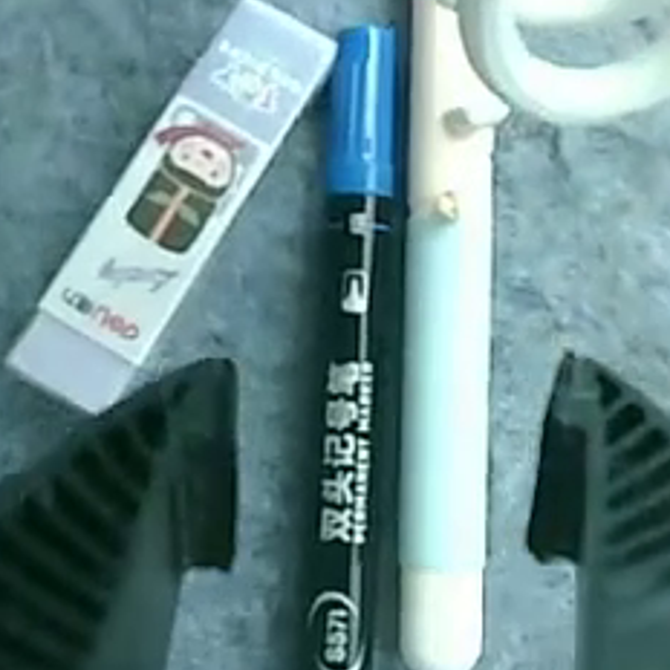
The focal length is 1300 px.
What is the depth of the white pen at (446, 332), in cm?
18.8
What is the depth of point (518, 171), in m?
0.197
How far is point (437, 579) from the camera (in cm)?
17.5
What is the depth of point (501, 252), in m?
0.194
